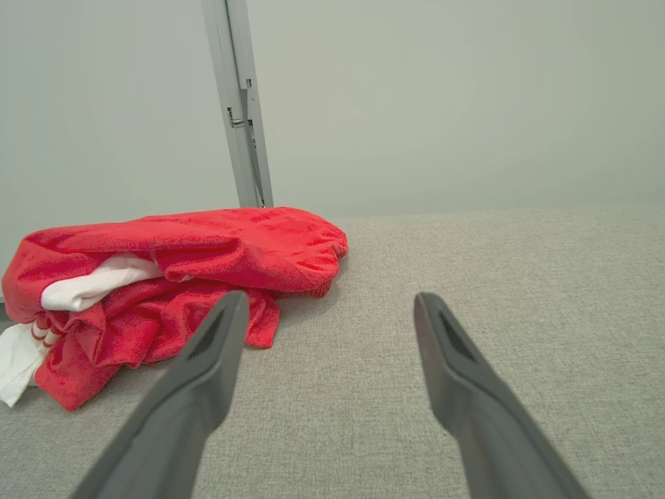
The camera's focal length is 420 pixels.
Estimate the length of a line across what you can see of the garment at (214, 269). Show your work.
True span ≈ 24.3 cm
Edge pixels: (38, 326), (339, 229)
Apparent span = √((339 - 38)² + (326 - 229)²) = 316 px
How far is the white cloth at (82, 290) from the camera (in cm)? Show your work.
True span ≈ 6.7 cm
Edge pixels: (43, 308), (149, 260)
Apparent span = √((149 - 43)² + (308 - 260)²) = 116 px
Depth = focal length × true span / apparent span = 420 × 6.7 / 116 = 24.3 cm
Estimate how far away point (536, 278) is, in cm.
32.3
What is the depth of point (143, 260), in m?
0.271
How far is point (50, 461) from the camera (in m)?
0.237
